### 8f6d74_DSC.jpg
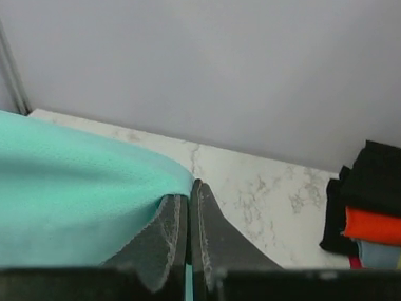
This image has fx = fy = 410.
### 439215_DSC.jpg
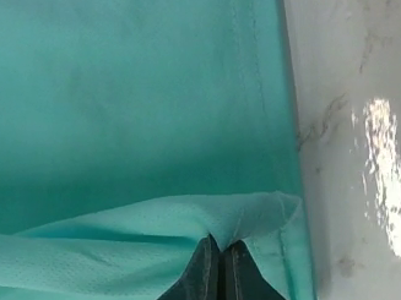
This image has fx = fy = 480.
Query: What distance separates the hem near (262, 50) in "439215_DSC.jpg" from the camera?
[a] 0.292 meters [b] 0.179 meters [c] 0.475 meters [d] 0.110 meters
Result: [b]
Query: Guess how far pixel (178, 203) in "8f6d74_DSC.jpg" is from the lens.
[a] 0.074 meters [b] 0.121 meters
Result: [b]
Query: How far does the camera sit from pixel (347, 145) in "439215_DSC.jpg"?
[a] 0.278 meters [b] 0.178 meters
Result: [b]
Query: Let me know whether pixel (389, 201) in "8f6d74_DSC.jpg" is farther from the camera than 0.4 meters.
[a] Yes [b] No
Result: [a]
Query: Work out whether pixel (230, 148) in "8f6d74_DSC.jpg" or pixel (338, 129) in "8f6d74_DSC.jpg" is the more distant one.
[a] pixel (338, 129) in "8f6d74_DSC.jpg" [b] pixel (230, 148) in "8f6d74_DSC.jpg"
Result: [b]
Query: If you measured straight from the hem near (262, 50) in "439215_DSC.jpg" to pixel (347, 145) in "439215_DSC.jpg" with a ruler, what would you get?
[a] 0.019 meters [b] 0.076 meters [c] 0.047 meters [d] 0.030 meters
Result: [c]
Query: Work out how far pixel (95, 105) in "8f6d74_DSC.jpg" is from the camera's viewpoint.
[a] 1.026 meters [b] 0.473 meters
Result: [a]
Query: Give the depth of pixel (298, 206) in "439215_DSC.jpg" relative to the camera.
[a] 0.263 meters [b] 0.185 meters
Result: [b]
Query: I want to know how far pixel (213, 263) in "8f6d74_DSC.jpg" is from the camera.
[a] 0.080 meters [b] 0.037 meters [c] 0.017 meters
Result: [a]
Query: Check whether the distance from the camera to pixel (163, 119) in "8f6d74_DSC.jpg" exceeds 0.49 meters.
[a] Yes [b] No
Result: [a]
